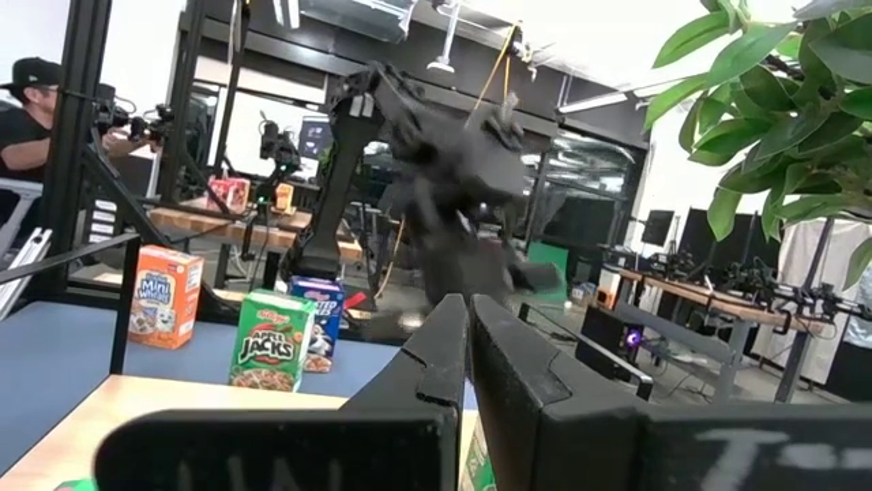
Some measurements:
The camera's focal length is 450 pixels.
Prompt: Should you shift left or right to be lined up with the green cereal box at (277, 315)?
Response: I'm going with left.

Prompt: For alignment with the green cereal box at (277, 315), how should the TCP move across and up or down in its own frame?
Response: Shift 18cm to the left and 19cm down.

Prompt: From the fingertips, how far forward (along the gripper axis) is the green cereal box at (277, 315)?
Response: That'd be 33cm.

